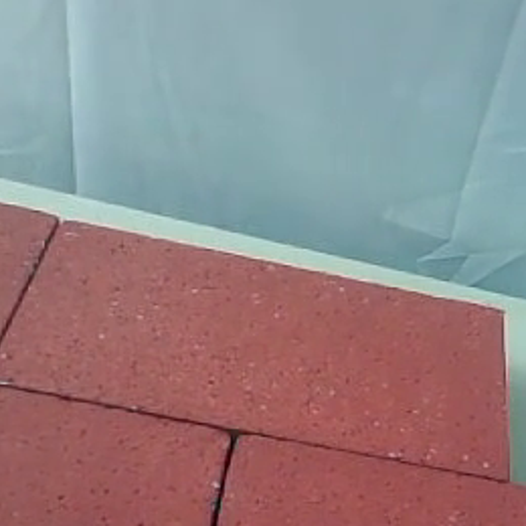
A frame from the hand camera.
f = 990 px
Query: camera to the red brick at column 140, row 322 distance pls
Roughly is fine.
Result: About 48 cm
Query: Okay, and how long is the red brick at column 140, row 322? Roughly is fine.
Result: About 24 cm
